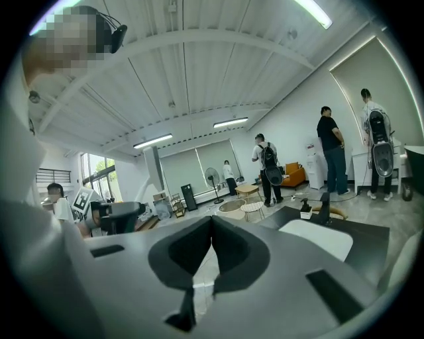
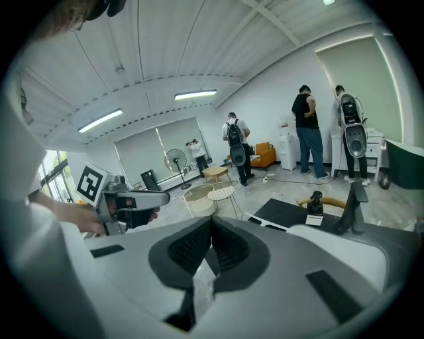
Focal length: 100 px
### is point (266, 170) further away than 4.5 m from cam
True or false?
false

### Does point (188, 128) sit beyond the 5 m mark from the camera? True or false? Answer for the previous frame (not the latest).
false

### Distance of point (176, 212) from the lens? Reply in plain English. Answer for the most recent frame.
Around 2.06 m.

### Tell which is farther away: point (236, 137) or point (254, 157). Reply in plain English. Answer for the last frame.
The farther one is point (254, 157).

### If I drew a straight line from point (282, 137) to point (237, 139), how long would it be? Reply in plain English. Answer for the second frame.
Estimated: 1.14 m.

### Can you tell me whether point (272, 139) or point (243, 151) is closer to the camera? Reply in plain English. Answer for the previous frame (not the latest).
Point (272, 139) is nearer the lens.

